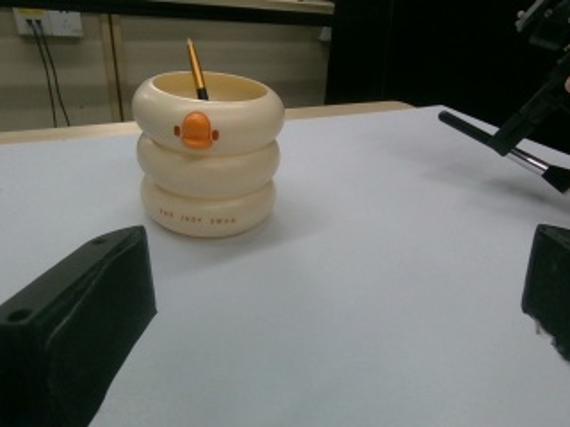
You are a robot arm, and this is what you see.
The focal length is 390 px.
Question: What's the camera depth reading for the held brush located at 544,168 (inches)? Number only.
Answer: 14.6

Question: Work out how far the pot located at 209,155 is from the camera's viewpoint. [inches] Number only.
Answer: 9.7

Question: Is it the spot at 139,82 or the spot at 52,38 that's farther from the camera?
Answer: spot at 139,82

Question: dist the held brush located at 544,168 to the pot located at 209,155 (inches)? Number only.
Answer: 12.9

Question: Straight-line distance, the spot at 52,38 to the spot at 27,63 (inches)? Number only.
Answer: 4.2

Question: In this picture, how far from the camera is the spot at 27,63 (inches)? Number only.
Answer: 47.6

